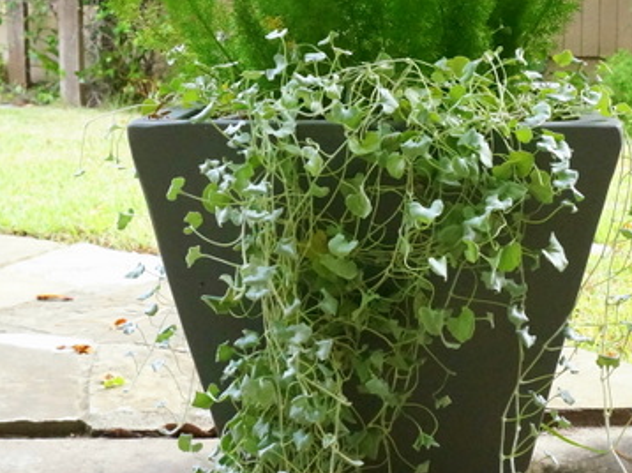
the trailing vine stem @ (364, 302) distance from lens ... 1.8 m.
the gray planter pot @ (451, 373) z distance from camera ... 1.8 m.
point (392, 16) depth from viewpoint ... 1.9 m.
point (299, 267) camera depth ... 1.8 m.
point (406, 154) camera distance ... 1.8 m.
